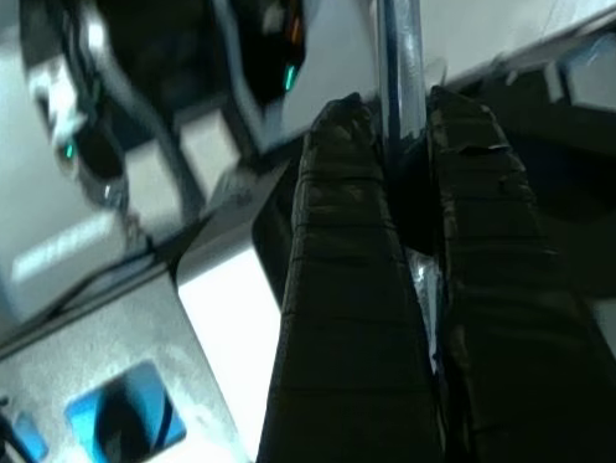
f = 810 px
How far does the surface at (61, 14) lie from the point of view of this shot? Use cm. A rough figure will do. 76 centimeters.
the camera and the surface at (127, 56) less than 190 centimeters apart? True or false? True.
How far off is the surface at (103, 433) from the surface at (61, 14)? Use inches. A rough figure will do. 18 inches.
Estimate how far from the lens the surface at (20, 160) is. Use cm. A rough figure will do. 84 centimeters.
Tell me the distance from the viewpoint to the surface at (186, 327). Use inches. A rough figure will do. 18 inches.
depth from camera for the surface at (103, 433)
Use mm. 467 millimeters.
